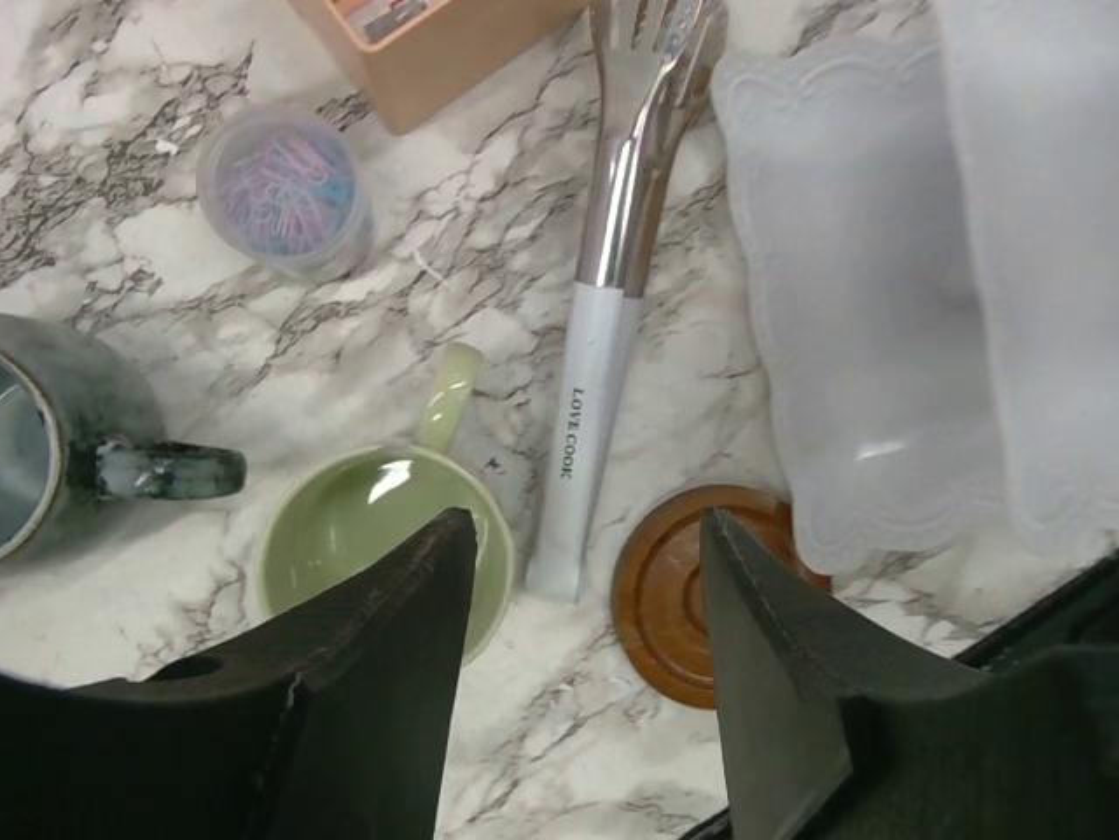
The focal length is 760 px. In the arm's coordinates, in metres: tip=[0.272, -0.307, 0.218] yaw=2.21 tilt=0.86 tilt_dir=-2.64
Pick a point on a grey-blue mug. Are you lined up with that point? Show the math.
Grey-blue mug: at (20, 436)
Where the gripper would land if lowered straight down: (532, 460)
Offset right in the picture ≈ -0.212 m
Offset up in the picture ≈ 0.012 m
Picture right, in the arm's axes = (cos(yaw), sin(yaw)) = (cos(2.21), sin(2.21)) = (-0.597, 0.803)
Picture up, in the arm's axes = (-sin(yaw), cos(yaw)) = (-0.803, -0.597)
Move = offset right · picture right + offset up · picture up = -0.212 · (-0.597, 0.803) + 0.012 · (-0.803, -0.597) = (0.117, -0.177) m
Goal = tip + move = (0.272, -0.307) + (0.117, -0.177) = (0.389, -0.484) m
Distance to move = √(0.117² + (-0.177)²) = 0.212 m
Lined up (within 0.02 m)? 0.212 ≥ 0.02, so no
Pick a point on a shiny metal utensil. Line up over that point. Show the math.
Shiny metal utensil: at (660, 35)
Where the gripper would land if lowered straight down: (532, 460)
Offset right in the picture ≈ 0.052 m
Offset up in the picture ≈ 0.183 m
Picture right, in the arm's axes = (cos(yaw), sin(yaw)) = (cos(2.21), sin(2.21)) = (-0.597, 0.803)
Picture up, in the arm's axes = (-sin(yaw), cos(yaw)) = (-0.803, -0.597)
Move = offset right · picture right + offset up · picture up = 0.052 · (-0.597, 0.803) + 0.183 · (-0.803, -0.597) = (-0.178, -0.067) m
Goal = tip + move = (0.272, -0.307) + (-0.178, -0.067) = (0.094, -0.374) m
Distance to move = √((-0.178)² + (-0.067)²) = 0.190 m
Already lined up (within 0.02 m)? 0.190 ≥ 0.02, so no
